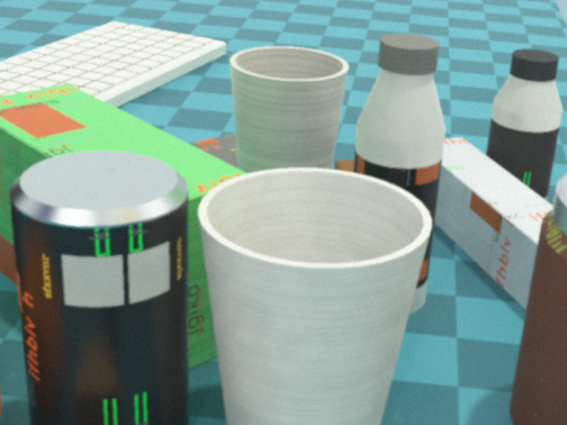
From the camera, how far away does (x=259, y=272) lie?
0.35 m

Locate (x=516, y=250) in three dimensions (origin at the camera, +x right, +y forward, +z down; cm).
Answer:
(13.2, 54.2, 2.1)

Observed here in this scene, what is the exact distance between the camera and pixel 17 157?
50.1 centimetres

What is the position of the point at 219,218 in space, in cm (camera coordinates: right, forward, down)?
(-2.6, 40.2, 0.3)

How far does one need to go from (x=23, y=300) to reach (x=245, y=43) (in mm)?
669

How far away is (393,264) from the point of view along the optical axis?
1.156ft

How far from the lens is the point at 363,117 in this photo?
499 mm

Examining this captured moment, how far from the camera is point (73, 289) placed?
360 millimetres

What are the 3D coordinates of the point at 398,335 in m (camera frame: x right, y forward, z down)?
(0.046, 0.384, 0.049)

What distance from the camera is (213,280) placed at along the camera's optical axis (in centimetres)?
37.5

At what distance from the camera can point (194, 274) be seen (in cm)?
45.6

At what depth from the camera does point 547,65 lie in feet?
2.00

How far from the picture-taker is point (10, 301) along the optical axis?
52.9cm
